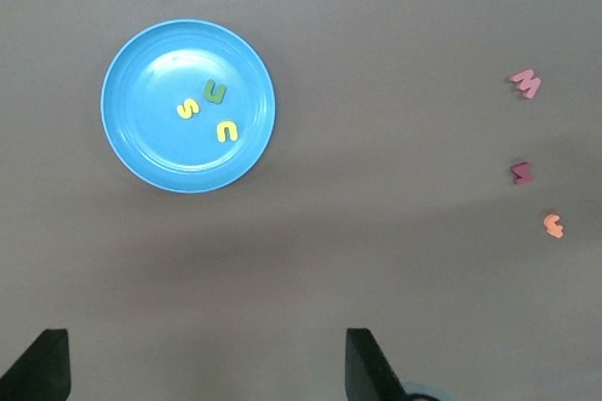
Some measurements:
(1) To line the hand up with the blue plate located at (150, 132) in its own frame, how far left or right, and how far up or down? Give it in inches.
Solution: Shift 3.7 in left and 2.4 in up.
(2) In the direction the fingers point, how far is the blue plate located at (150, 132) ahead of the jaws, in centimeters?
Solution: About 39.5 cm along the axis.
